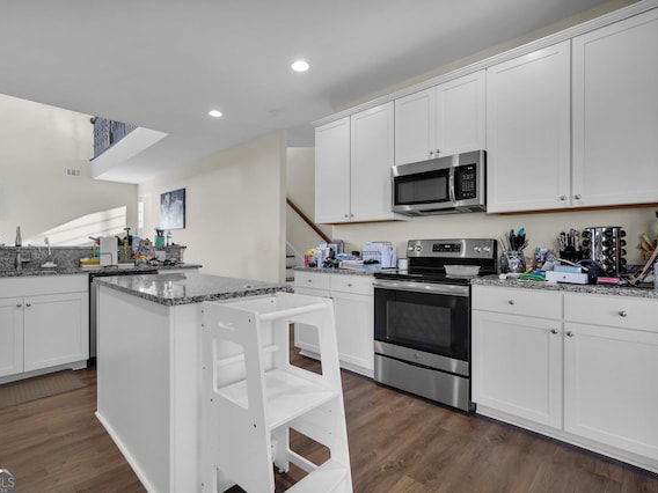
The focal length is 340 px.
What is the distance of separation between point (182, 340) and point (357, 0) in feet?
7.08

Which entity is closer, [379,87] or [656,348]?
[656,348]

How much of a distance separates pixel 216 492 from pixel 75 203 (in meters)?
7.38

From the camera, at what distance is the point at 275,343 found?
164 centimetres

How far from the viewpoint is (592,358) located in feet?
6.05

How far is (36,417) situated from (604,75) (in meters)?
4.07

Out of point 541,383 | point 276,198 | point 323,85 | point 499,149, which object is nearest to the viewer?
point 541,383

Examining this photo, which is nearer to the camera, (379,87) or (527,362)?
(527,362)

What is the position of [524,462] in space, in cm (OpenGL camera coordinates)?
(101, -112, -181)

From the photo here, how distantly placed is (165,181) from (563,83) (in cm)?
669

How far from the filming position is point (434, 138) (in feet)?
9.06

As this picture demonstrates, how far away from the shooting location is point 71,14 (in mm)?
2126

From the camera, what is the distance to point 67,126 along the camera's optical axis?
6.57 m

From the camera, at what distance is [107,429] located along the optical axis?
6.44ft

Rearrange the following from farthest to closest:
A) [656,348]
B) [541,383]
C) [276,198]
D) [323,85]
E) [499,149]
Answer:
[276,198]
[323,85]
[499,149]
[541,383]
[656,348]

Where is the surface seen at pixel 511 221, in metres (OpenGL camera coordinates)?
(1.36, 0.19, -2.63)

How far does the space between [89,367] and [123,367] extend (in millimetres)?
1778

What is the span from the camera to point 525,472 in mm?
1733

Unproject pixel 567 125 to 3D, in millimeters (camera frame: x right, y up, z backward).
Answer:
(1449, 741, -2151)

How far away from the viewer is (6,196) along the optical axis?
229 inches

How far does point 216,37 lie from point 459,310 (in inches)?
101

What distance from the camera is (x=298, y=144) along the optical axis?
510 centimetres

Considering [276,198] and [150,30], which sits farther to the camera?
[276,198]
